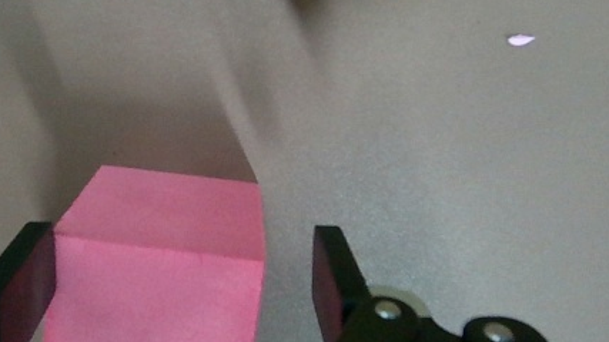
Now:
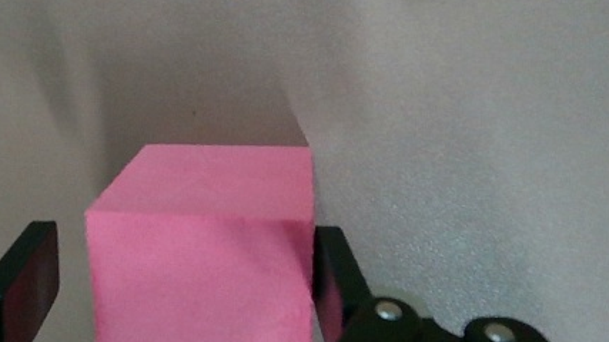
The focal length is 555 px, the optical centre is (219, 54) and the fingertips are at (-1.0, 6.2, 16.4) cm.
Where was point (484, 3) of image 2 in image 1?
[383, 60]
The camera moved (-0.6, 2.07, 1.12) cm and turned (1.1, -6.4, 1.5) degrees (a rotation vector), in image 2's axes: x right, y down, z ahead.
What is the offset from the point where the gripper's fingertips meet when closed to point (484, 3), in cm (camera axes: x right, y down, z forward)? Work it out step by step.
Match in image 1: (383, 60)
Lens distortion: small
With the camera's turn undone = (383, 60) rotated by (-1.1, 6.4, -1.5) degrees = (453, 66)
Disparity in y = 66 − 3 = 63 px
Pixels from centre = 66 − 54 = 12 px
Depth = (focal length × move down − pixels from centre × move ahead) / disparity = (555 × 2.07 − 12 × 1.12) / 63 = (1148.85 − 13.44) / 63 = 1135.41 / 63 = 18.0 cm
Right of the camera = (x − centre x) × depth / focal length = (484 − 219) × 18.0 / 555 = 8.6 cm
Down from the camera = (y − centre y) × depth / focal length = (3 − 54) × 18.0 / 555 = -1.7 cm
Offset = (right, down, depth) − fingertips = (8.6, -1.7, 18.0) − (-1.0, 6.2, 16.4) = (9.6, -7.9, 1.6) cm
Between the fingers? no
